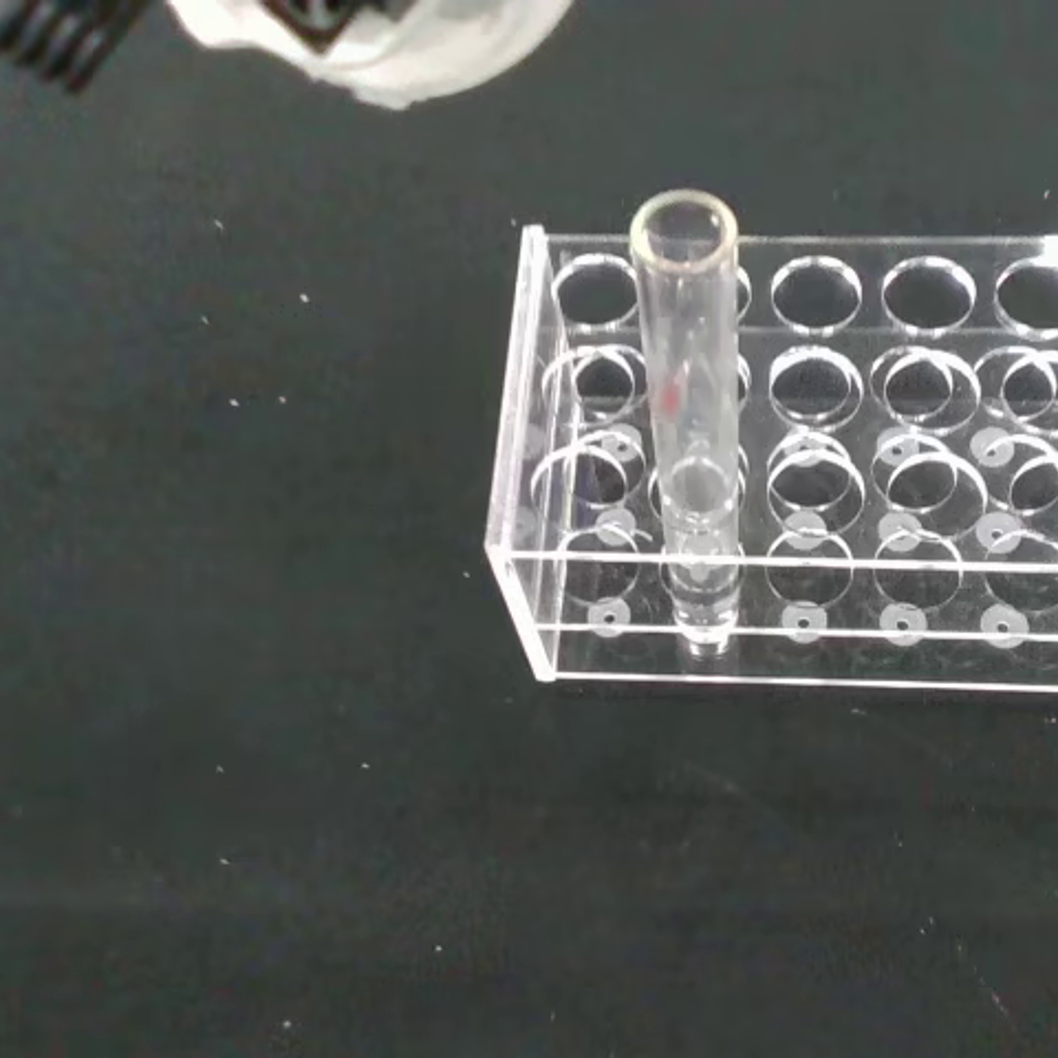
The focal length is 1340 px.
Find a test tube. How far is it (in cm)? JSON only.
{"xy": [684, 230], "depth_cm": 20.7}
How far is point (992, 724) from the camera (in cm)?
31.7
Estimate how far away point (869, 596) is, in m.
0.317
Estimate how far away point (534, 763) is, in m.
0.316
